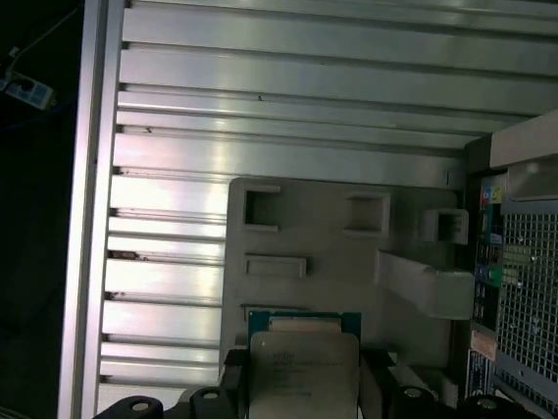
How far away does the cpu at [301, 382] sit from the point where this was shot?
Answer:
15.0 cm.
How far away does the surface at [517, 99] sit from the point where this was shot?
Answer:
37.0 cm.
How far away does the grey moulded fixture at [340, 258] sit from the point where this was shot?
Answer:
35.9 cm.
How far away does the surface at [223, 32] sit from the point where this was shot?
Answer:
36.5 cm.
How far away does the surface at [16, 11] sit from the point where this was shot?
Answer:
113.2 cm.
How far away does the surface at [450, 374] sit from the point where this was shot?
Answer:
35.8 cm.
